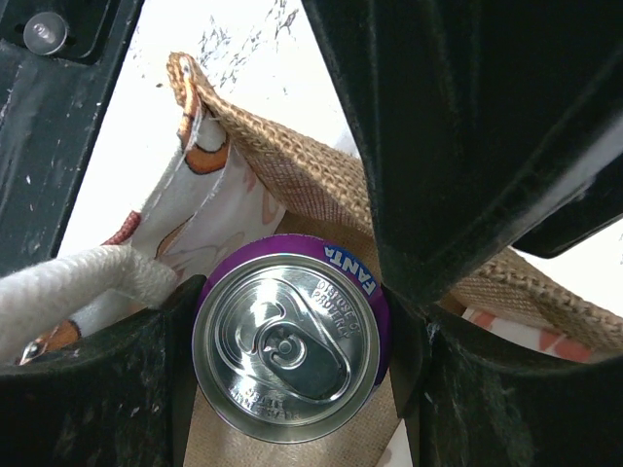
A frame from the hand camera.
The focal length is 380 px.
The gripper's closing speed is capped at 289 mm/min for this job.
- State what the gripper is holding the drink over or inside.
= An open fabric bag
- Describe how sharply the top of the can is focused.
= Fairly sharp and clear
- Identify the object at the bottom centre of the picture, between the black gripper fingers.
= It is a purple Fanta can seen from the top.
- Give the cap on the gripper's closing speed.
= The closing speed is capped at 289 mm/min.
- I'd like the distance from the camera to the cream handle at (89, 277). Give it in centimetres. Digits only.
= 8.4
- What's the spatial distance between the cream handle at (89, 277) and the point at (310, 56) (centimetres)? Digits only.
= 20.7
